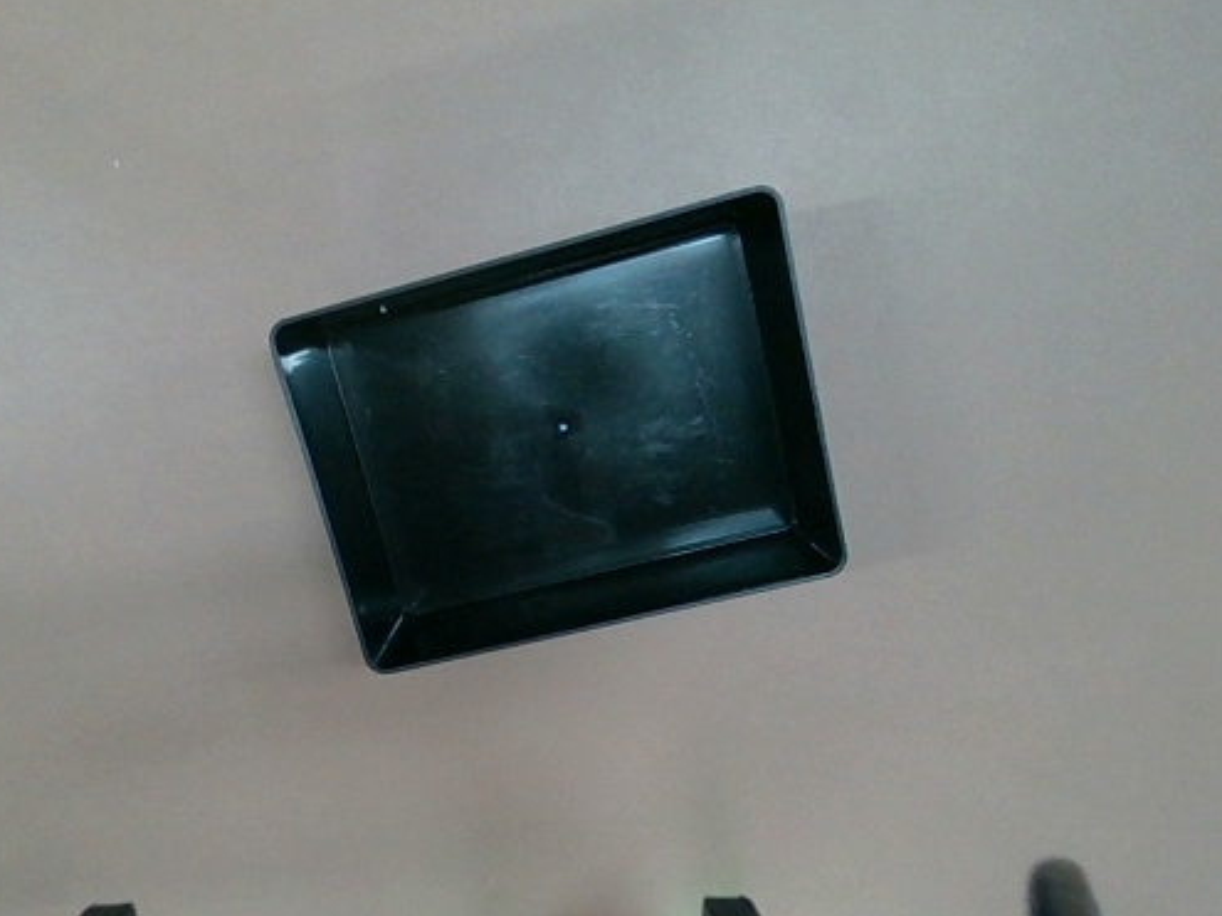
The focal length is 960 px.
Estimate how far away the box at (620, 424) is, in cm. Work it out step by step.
Real size ≈ 33.2 cm
Opposite edges: (320, 500), (811, 377)
Size in pixels = √((811 - 320)² + (500 - 377)²) = 506 px
Distance = focal length × real size / size in pixels = 960 × 33.2 / 506 = 63.0 cm
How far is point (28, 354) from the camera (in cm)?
72.3
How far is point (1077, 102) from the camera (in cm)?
60.1
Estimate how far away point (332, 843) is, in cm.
80.0
